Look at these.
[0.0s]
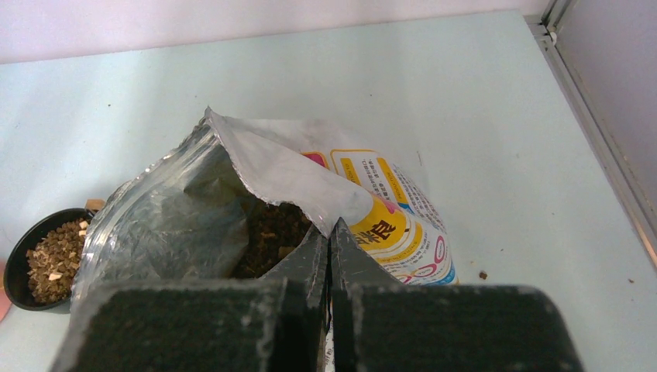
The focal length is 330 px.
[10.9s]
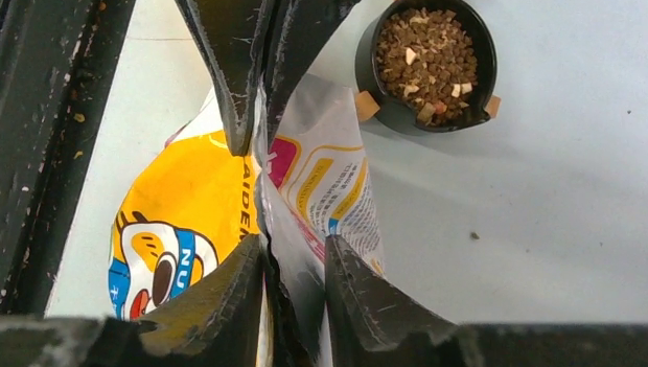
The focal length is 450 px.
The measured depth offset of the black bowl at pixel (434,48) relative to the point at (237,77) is 28.6 cm.
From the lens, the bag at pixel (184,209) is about 20.0 cm away.
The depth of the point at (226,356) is 6.9 cm.
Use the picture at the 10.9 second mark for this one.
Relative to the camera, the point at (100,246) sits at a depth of 36.4 cm.
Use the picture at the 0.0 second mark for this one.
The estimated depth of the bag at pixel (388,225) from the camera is 16.9 cm.
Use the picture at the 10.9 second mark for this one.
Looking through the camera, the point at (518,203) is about 50.6 cm away.
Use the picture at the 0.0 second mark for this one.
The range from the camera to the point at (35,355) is 40.3 cm.
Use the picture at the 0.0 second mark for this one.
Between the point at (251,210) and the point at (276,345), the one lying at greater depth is the point at (251,210).
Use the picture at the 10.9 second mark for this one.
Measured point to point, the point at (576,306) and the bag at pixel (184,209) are 50.5 cm apart.
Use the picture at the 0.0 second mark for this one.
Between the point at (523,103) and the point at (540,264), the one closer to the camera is the point at (540,264).
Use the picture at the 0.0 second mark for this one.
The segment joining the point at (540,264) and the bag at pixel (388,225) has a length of 33.9 cm.
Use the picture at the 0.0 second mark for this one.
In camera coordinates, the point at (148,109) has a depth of 58.8 cm.
